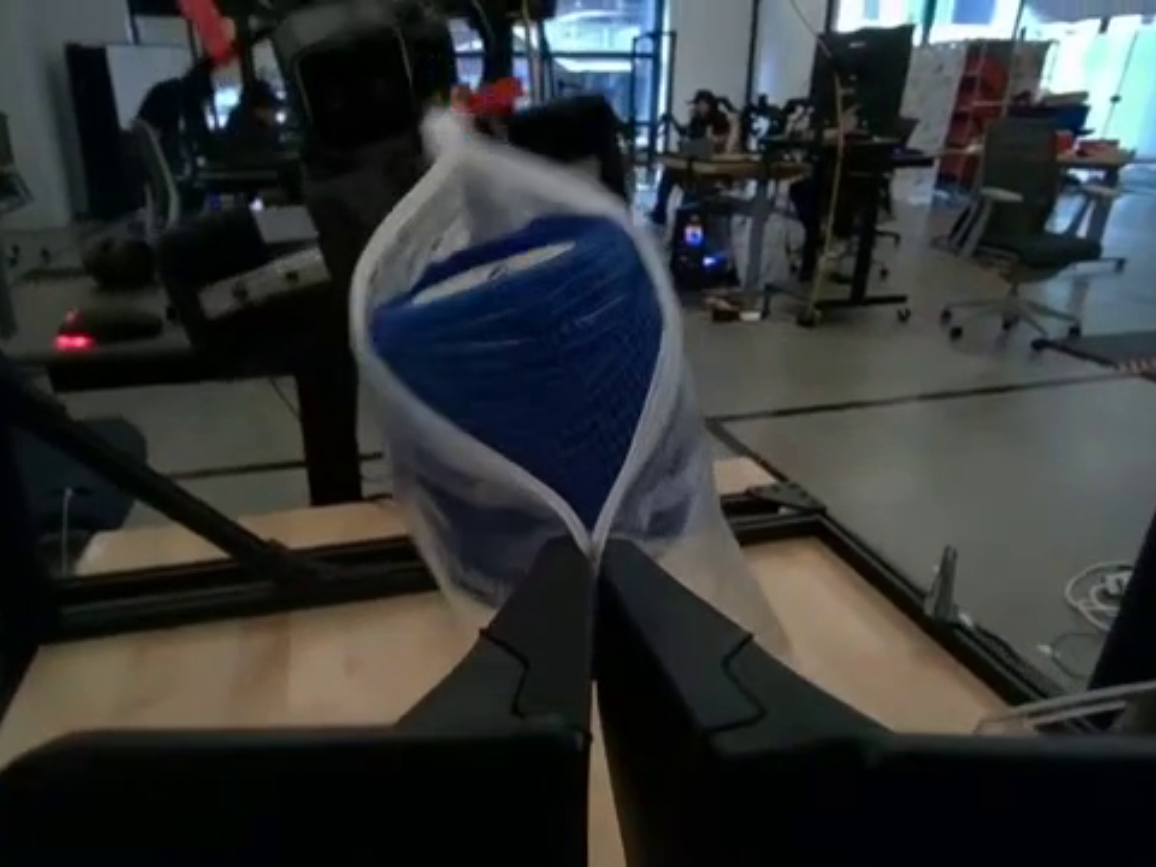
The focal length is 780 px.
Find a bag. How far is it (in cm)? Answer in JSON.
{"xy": [504, 217], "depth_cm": 13.6}
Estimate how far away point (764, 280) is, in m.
5.040
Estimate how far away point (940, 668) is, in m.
0.613
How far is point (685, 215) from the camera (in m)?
5.223
